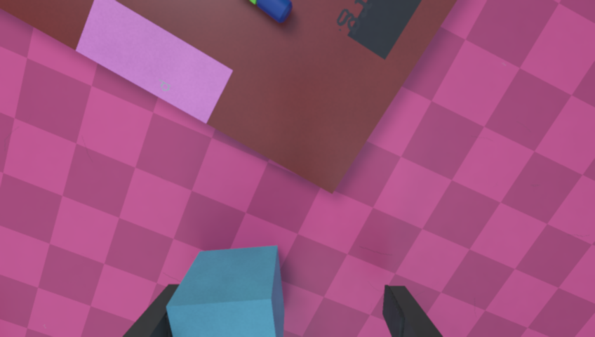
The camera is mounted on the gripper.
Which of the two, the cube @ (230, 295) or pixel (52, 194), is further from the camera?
pixel (52, 194)

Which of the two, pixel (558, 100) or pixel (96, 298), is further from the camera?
pixel (96, 298)

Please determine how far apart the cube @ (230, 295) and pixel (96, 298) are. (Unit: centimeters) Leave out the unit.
8.6

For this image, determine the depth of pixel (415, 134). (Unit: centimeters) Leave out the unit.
12.4

